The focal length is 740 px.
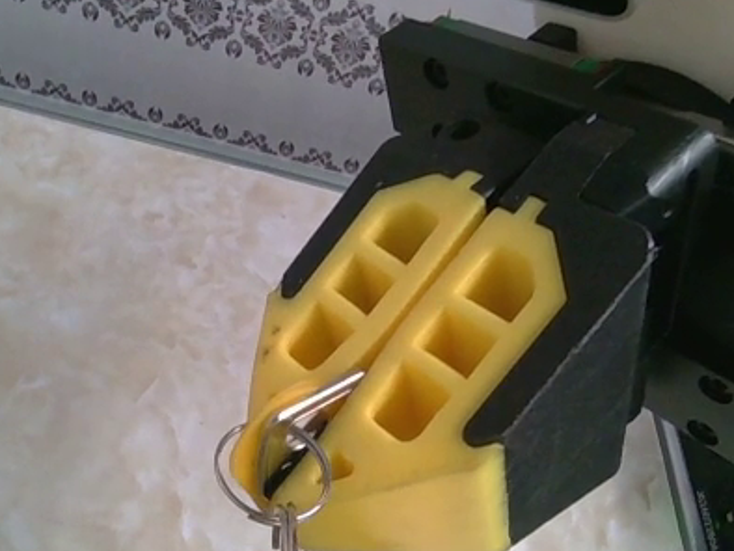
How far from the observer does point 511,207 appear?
12.0 cm

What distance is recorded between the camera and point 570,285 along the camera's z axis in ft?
0.360

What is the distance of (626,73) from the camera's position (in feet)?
0.441

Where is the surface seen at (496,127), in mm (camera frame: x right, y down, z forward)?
(23, -26, 136)

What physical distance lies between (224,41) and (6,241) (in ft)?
0.813

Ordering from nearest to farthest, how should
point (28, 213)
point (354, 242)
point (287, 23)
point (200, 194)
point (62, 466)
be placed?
1. point (354, 242)
2. point (62, 466)
3. point (28, 213)
4. point (200, 194)
5. point (287, 23)

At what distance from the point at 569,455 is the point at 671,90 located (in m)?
0.064

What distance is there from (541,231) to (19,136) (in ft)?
1.640

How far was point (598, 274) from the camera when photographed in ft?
0.356

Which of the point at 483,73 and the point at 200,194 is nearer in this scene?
the point at 483,73

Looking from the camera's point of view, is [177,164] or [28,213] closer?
[28,213]

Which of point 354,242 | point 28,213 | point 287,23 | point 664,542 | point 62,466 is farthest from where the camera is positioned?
point 287,23

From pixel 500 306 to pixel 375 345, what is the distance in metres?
0.021

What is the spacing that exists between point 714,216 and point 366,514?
7.7 cm

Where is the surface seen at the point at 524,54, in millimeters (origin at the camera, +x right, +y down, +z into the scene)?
(28, -40, 140)

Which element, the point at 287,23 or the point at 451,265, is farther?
the point at 287,23

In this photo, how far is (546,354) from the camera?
0.106 m

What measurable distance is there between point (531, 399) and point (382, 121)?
54.9cm

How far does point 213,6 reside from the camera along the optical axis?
0.576m

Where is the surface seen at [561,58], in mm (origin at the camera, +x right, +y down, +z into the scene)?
(34, -38, 138)

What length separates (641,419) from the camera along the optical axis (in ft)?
1.598

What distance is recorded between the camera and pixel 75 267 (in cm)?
44.8

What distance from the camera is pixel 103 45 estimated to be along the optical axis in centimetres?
60.2
